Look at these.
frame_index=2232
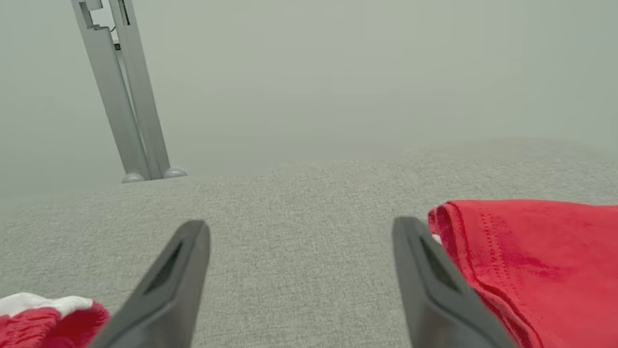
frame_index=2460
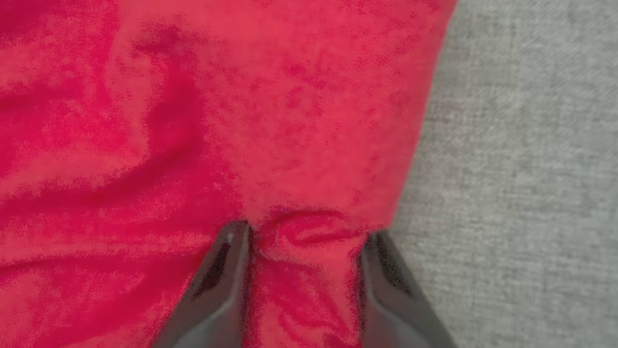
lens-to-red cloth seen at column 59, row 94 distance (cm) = 10
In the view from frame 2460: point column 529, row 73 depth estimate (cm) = 10
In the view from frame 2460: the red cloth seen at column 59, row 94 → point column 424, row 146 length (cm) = 8
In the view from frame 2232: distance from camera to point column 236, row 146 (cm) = 75
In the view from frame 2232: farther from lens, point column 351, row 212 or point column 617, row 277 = point column 351, row 212
